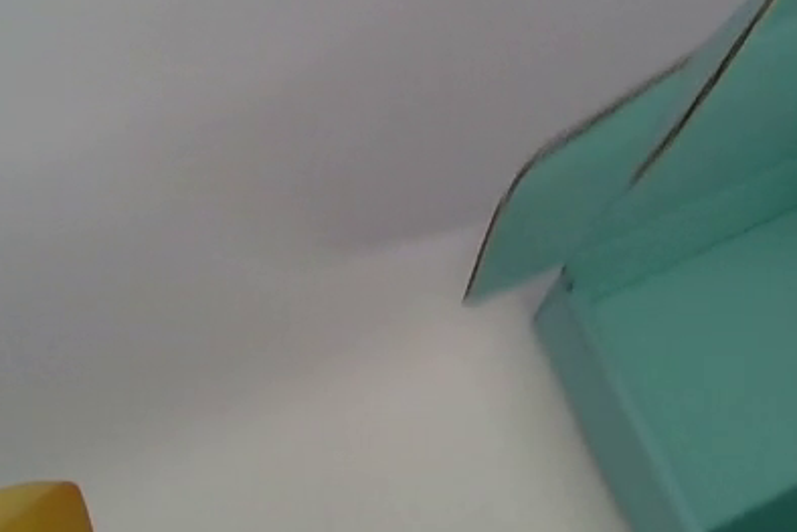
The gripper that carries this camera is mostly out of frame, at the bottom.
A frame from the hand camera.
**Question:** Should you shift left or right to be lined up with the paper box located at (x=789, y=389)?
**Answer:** right

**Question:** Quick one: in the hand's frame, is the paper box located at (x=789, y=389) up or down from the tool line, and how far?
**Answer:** down: 3.8 inches

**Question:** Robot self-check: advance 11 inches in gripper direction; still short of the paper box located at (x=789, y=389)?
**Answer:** nope

